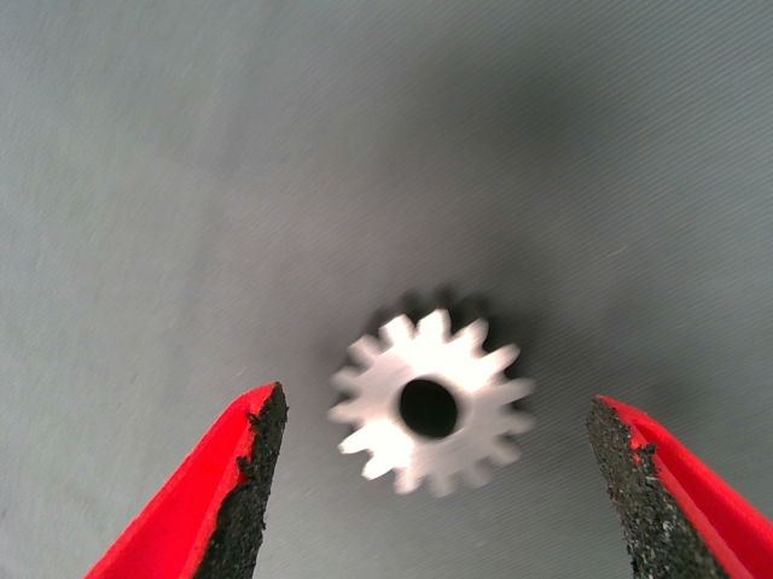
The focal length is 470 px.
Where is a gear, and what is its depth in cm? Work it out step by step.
Position in the image: (412, 352)
Edge pixels: (336, 406), (513, 400)
Apparent span = √((513 − 336)² + (406 − 400)²) = 177 px
Real span ≈ 3.7 cm
Distance from the camera = focal length × real span / apparent span = 470 × 3.7 / 177 = 9.8 cm
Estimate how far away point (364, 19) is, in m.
0.103
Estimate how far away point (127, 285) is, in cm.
12.4
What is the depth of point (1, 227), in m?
0.125
